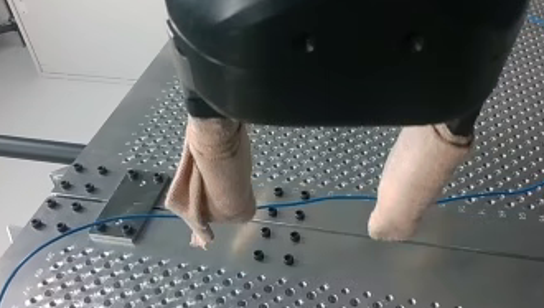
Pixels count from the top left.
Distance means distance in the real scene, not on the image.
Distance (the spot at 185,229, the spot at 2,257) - 7.1 inches.
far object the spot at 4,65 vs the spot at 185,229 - The spot at 4,65.
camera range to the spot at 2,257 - 20.0 inches.
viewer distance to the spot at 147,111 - 27.1 inches.
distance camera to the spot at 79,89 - 77.4 inches.
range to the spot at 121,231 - 20.4 inches.
